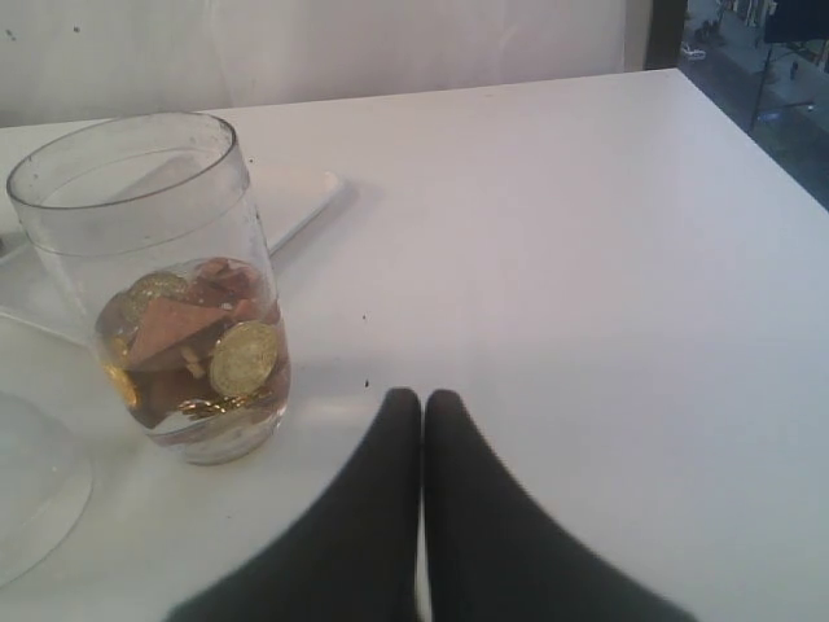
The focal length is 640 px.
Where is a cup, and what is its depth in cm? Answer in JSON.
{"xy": [136, 207], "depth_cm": 22.5}
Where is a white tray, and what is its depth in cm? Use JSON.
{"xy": [292, 193], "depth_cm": 54.8}
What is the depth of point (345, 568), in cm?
6.4
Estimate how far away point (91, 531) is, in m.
0.300
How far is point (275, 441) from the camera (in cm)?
33.4
